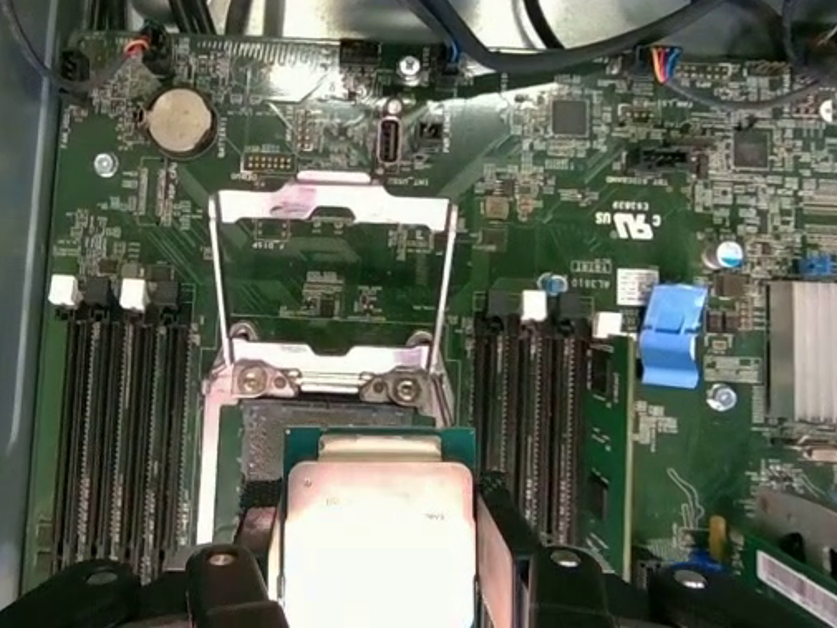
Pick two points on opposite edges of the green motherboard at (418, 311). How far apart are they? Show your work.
Real size: about 22.2 cm
Edge pixels: (47, 311), (771, 311)
Size in the image = 771 - 47 = 724 px
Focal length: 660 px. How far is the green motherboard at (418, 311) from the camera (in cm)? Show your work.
Depth = focal length * real size / size in the image = 660 * 22.2 / 724 = 20.2 cm
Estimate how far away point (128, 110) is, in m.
0.21
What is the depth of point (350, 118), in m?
0.21
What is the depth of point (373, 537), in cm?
14.1
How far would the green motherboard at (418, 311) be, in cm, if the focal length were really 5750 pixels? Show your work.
Depth = focal length * real size / size in the image = 5750 * 22.2 / 724 = 176.3 cm
